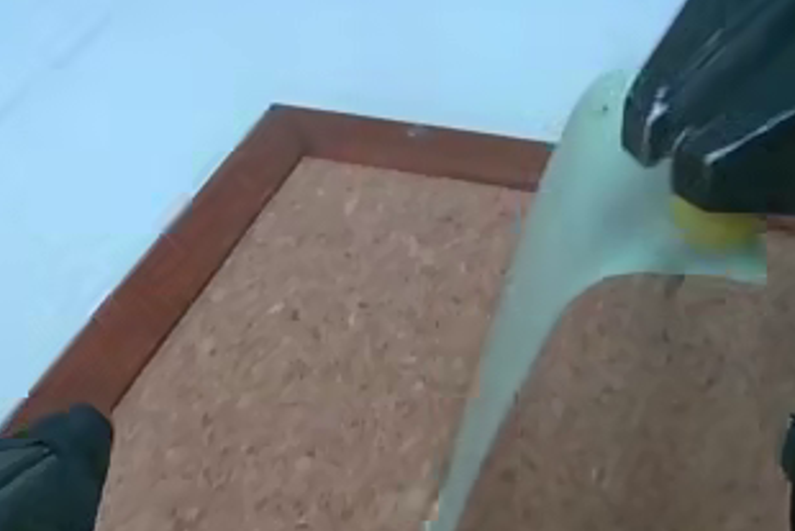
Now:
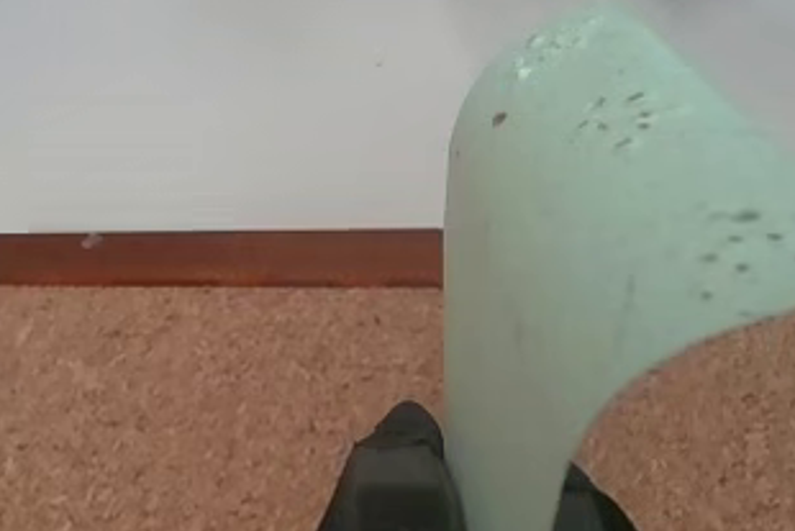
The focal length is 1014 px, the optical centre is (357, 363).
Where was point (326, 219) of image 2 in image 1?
hidden
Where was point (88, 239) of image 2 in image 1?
[413, 130]
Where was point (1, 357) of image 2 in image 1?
[330, 223]
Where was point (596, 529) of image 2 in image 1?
on the gripper
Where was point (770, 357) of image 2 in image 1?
out of view
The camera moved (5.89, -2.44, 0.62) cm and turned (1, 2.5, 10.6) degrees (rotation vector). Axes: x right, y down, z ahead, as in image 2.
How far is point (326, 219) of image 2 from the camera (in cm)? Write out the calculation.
In image 1: hidden, so can't triangulate
Depth by eye ≈ 26.0 cm
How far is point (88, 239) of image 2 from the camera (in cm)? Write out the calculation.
In image 1: (413, 130)
Lens distortion: small
Without the rotation = (413, 130) rotated by (-1, -2.5, -10.6) degrees = (327, 146)
Parallax in x = 327 - 88 = 239 px
Pixels from centre = 327 - 357 = -30 px
Depth = (focal length * move right - pixels from centre * move ahead) / parallax = (1014 * 5.89 - (-30) * 0.62) / 239 = (5972.46 - (-18.6)) / 239 = 5991.06 / 239 = 25.1 cm
